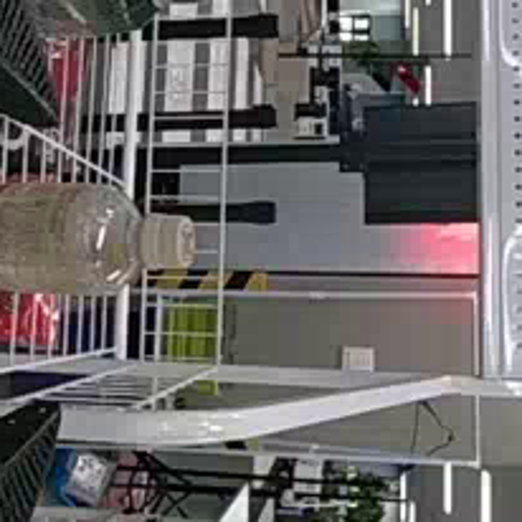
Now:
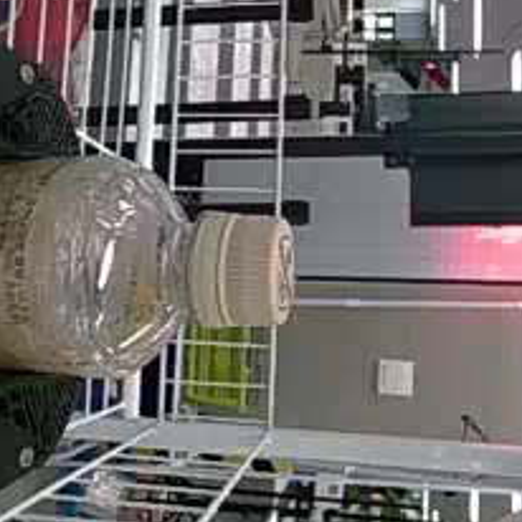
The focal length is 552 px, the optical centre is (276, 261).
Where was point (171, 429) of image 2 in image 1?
[149, 365]
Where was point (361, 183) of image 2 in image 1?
[319, 186]
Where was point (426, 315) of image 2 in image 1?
[386, 306]
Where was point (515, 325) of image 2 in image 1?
[466, 314]
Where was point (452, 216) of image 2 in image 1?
[400, 215]
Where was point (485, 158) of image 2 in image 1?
[428, 163]
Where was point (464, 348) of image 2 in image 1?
[421, 335]
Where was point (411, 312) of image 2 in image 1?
[372, 303]
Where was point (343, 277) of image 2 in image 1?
[310, 271]
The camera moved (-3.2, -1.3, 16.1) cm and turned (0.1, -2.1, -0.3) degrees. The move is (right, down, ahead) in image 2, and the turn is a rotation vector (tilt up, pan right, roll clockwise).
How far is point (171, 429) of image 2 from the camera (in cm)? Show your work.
Same point in image 1: (149, 365)
Lens distortion: small
Without the rotation = (149, 365) rotated by (-0.1, 2.1, 0.3) degrees = (170, 365)
Parallax in y = 365 - 429 = -64 px
Pixels from centre = 365 - 261 = 104 px
Depth = (focal length * move down - pixels from centre * move ahead) / parallax = (552 * (-1.3) - 104 * 16.1) / (-64) = (-717.6 - 1674.4) / (-64) = -2392 / (-64) = 37.4 cm
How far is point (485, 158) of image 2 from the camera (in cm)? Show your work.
Same point in image 1: (428, 163)
Lens distortion: small
Without the rotation = (428, 163) rotated by (-0.1, 2.1, 0.3) degrees = (450, 164)
Parallax in x = 450 - 485 = -35 px
Pixels from centre = 450 - 276 = 174 px
Depth = (focal length * move right - pixels from centre * move ahead) / parallax = (552 * (-3.2) - 174 * 16.1) / (-35) = (-1766.4 - 2801.4) / (-35) = -4567.8 / (-35) = 130.5 cm
